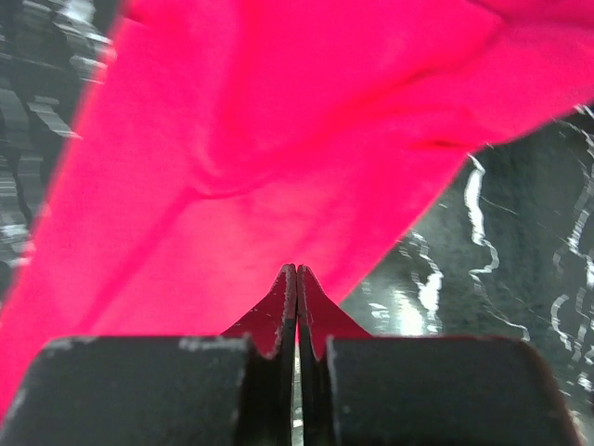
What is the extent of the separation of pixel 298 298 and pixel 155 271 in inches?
7.84

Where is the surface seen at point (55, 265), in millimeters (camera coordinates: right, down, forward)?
(-199, 31, 292)

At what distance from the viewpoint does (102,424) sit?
0.097 ft

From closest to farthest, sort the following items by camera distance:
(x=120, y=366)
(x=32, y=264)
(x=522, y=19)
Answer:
(x=120, y=366) < (x=522, y=19) < (x=32, y=264)

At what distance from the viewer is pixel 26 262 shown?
0.298m

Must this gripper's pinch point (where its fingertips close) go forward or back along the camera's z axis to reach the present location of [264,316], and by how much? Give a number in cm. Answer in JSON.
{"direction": "back", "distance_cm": 5.7}

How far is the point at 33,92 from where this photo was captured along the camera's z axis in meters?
0.261

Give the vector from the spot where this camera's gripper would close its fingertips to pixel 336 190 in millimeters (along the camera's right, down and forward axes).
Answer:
(25, -43, 90)

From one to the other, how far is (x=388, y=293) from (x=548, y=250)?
10.7 cm

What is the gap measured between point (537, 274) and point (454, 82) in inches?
5.39

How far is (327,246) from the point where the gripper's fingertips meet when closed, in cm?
10.3

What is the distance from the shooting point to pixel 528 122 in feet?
0.667

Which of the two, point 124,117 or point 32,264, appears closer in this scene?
point 124,117

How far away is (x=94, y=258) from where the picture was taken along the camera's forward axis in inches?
11.13

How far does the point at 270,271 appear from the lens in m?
0.260

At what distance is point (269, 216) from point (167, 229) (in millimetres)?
77

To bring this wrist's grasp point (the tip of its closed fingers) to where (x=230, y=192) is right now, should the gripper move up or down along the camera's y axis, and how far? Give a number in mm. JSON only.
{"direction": "up", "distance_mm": 42}

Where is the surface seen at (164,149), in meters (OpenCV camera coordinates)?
(-0.091, -0.052, 0.243)

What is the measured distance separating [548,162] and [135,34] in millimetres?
273

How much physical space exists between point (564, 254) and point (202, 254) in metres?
0.243

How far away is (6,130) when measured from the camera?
272 mm

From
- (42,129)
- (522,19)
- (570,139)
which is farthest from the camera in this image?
(42,129)

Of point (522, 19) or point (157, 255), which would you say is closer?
point (522, 19)

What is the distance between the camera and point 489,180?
0.750ft

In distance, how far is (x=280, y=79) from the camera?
22.4cm

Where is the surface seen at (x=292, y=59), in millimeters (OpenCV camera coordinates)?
(-5, -102, 221)

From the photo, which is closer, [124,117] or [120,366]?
[120,366]
